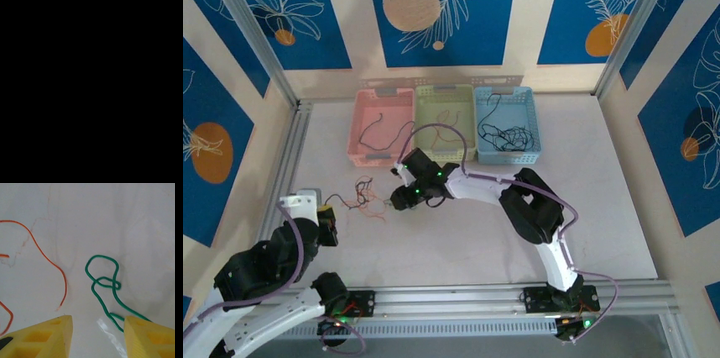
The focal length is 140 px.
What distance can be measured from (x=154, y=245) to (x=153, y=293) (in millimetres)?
42

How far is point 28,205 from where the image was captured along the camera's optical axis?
220mm

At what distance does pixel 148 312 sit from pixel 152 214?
89mm

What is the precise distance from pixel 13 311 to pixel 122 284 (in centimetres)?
16.9

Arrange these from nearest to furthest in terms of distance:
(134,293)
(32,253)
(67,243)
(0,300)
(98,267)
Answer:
1. (134,293)
2. (98,267)
3. (67,243)
4. (32,253)
5. (0,300)

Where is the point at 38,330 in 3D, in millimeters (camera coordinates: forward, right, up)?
(74, -24, -30)

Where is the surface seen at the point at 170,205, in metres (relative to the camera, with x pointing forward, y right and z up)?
(0.121, 0.073, 0.056)

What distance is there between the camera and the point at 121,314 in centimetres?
13.5

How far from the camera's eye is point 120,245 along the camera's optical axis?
5.56 inches

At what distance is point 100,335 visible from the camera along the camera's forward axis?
14.4cm

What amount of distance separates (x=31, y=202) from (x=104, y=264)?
154mm

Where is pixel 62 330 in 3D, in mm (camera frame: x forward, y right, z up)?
(73, -12, -30)

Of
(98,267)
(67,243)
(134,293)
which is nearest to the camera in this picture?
(134,293)

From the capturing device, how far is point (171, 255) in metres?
0.117

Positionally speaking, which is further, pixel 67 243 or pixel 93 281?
pixel 67 243

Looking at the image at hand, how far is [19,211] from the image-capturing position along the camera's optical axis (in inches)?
9.07

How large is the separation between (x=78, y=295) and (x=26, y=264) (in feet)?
0.319

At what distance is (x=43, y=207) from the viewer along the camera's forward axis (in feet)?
0.665

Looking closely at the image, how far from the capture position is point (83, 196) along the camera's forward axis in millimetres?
170

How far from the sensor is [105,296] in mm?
145

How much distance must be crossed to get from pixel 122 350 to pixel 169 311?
0.055 m

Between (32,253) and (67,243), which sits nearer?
(67,243)

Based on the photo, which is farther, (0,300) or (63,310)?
(0,300)
